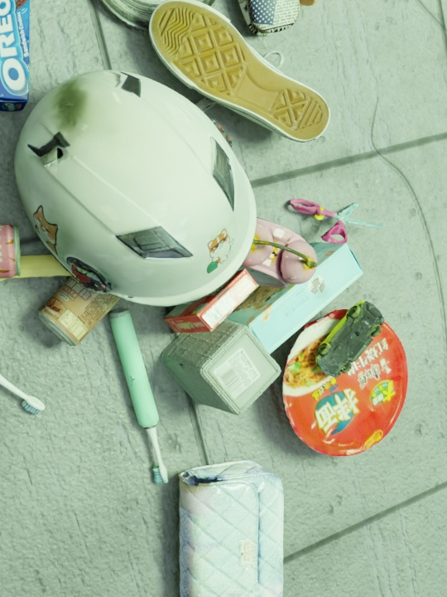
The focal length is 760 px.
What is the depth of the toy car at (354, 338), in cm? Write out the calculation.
Edges: (375, 306), (322, 371)
Real span across the line of sight ≈ 10.5 cm
Span in the image = sqrt((375 - 322)^2 + (371 - 306)^2) = 84 px
Depth = focal length * real span / span in the image = 760 * 10.5 / 84 = 95.0 cm
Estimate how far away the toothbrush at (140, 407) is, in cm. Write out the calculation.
Edges: (117, 310), (165, 483)
Real span across the line of sight ≈ 21.6 cm
Span in the image = sqrt((165 - 117)^2 + (483 - 310)^2) = 180 px
Depth = focal length * real span / span in the image = 760 * 21.6 / 180 = 91.2 cm
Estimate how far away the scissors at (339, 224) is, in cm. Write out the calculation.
Edges: (286, 203), (381, 227)
Real span across the line of sight ≈ 12.6 cm
Span in the image = sqrt((381 - 286)^2 + (227 - 203)^2) = 98 px
Depth = focal length * real span / span in the image = 760 * 12.6 / 98 = 97.7 cm
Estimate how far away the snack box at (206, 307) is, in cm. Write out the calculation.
Edges: (174, 332), (256, 282)
Real span across the line of sight ≈ 11.1 cm
Span in the image = sqrt((256 - 174)^2 + (332 - 282)^2) = 96 px
Depth = focal length * real span / span in the image = 760 * 11.1 / 96 = 87.9 cm
